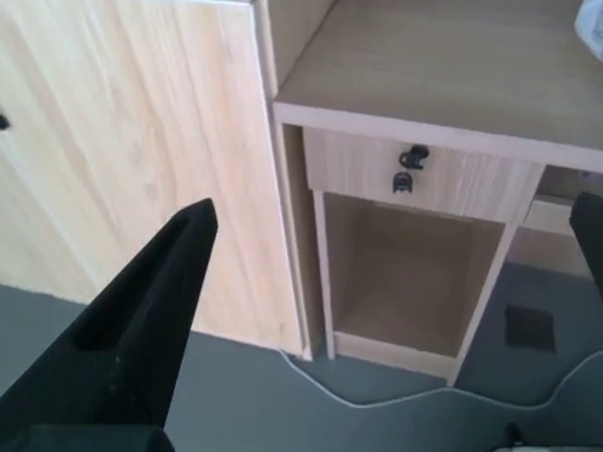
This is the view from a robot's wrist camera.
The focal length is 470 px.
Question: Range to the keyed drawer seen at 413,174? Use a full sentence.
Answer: The keyed drawer seen at 413,174 sits 555 mm from the camera.

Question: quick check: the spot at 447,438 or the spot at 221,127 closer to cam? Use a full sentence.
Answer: When the spot at 447,438 and the spot at 221,127 are compared by distance to the camera, the closer is the spot at 221,127.

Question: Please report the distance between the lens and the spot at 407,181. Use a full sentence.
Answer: Relative to the camera, the spot at 407,181 sits at a depth of 541 mm.

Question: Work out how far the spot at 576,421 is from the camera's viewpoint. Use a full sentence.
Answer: The distance between the lens and the spot at 576,421 is 898 mm.

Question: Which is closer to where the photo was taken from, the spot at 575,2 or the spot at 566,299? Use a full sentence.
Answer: In the comparison between the spot at 575,2 and the spot at 566,299, the closer to the camera is the spot at 575,2.

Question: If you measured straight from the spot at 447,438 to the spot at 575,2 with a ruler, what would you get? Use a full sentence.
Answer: As the crow flies, the spot at 447,438 to the spot at 575,2 is 815 mm.

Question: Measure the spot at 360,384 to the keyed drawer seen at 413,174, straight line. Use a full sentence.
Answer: The estimated distance from the keyed drawer seen at 413,174 to the spot at 360,384 is 600 mm.

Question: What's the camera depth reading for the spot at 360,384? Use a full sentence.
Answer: From the lens, the spot at 360,384 is about 994 mm away.

